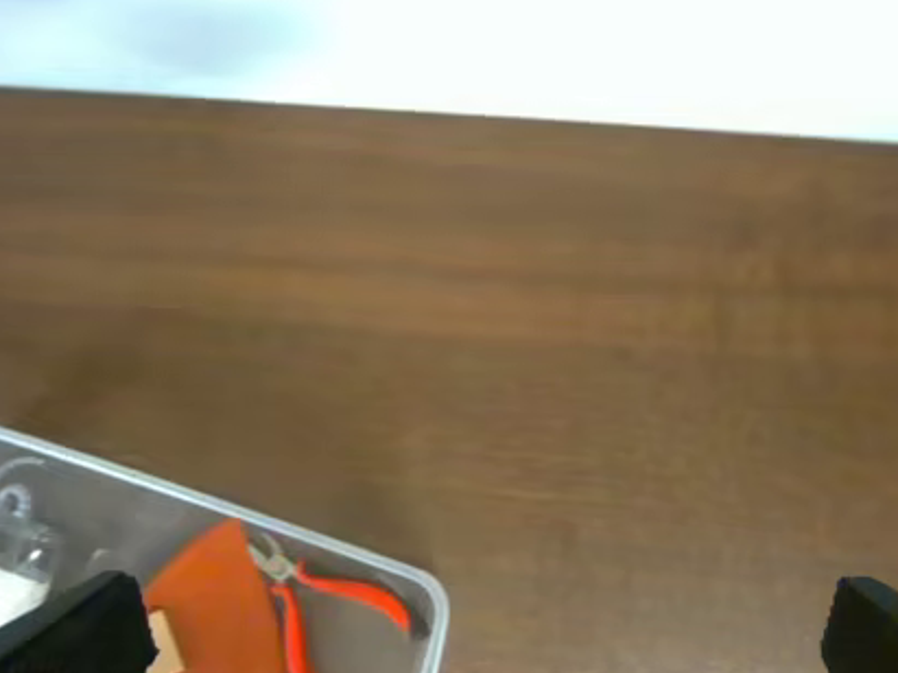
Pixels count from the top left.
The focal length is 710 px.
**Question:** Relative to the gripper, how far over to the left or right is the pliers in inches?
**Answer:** 4.6 to the left

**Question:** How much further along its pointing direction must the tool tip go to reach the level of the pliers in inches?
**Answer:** 9.8

